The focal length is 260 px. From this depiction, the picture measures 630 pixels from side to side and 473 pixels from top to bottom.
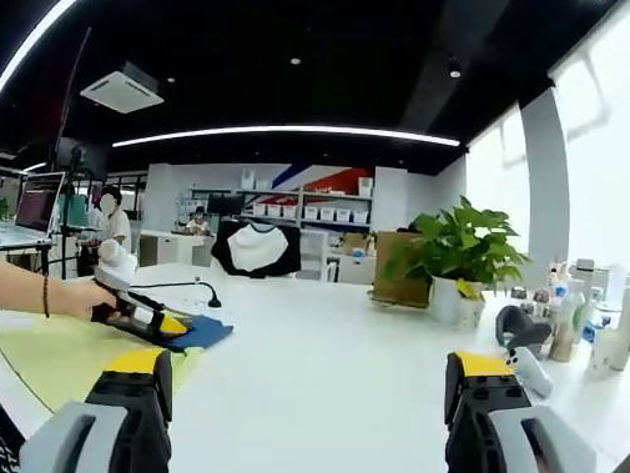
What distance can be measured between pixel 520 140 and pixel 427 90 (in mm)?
1291

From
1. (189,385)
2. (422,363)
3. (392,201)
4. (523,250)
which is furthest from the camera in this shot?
(392,201)

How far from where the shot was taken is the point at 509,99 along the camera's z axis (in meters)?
2.164

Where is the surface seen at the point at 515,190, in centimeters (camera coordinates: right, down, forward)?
(237.7, -54.2, 240.9)

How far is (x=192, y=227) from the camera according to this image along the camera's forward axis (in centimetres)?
456.8

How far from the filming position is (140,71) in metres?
2.133

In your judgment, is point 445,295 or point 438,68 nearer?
point 445,295

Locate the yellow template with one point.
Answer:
[63,356]

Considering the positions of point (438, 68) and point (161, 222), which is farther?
point (161, 222)

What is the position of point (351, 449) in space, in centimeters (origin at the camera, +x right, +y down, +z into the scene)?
(3.9, 22.4, 20.7)

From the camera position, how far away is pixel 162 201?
5450mm

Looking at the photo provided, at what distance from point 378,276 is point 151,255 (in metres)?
3.563

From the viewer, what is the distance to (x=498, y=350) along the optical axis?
444 mm

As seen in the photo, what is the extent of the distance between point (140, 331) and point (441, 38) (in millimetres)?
2743

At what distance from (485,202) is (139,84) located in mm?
4795

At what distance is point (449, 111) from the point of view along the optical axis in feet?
9.802

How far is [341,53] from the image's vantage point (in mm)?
2201

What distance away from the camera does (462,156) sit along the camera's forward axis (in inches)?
157.29
